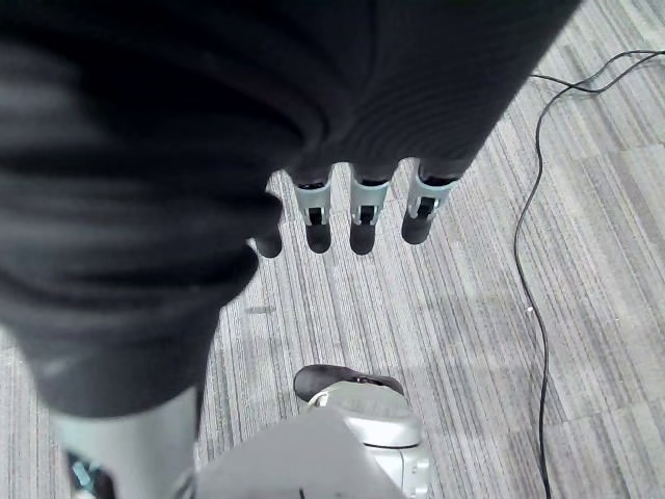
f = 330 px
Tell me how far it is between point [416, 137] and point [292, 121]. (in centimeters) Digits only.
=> 4.1
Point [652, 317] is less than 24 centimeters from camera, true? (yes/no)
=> no
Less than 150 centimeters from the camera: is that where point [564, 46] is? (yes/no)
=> yes
